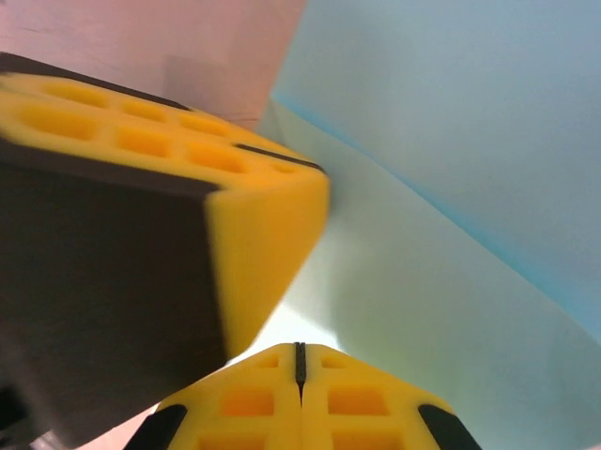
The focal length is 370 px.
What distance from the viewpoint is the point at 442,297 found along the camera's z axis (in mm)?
85

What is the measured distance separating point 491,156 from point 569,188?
14 millimetres

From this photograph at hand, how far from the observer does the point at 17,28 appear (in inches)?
5.02

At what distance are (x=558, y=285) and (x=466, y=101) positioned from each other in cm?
4.0

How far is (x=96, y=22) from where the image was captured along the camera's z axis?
0.109 metres

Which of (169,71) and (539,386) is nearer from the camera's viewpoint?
(539,386)

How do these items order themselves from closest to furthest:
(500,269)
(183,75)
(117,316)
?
(117,316) → (500,269) → (183,75)

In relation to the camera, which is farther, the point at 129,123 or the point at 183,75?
the point at 183,75

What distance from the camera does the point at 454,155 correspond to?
0.241ft

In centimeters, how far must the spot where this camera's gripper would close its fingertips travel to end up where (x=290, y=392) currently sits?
2.6

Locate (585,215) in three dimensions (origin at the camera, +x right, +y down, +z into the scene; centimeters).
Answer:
(5.2, -0.2, 6.6)

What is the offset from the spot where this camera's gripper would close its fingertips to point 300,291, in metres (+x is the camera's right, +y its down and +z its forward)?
(0.000, -0.017, 0.012)

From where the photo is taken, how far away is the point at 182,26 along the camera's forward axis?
95 mm

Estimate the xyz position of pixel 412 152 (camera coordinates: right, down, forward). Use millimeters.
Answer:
(25, -16, 77)

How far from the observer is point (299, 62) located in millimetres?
83

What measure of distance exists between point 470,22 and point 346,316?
7.2cm

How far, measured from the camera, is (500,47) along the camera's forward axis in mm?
64

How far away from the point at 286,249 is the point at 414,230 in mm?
32

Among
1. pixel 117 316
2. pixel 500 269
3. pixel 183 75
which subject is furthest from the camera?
pixel 183 75

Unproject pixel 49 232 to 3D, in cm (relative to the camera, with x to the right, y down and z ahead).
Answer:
(-2.9, 0.1, 4.3)

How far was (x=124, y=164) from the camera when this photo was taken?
0.159 ft

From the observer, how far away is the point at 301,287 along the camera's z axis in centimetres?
10.4

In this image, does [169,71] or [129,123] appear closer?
[129,123]

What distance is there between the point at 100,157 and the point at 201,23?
0.199ft

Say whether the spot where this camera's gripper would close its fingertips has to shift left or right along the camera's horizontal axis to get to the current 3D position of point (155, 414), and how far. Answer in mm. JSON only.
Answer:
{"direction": "left", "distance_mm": 25}

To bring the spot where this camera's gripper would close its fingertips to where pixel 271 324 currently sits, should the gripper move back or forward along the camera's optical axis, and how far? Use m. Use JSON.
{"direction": "forward", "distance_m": 0.021}

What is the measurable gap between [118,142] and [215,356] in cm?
4.0
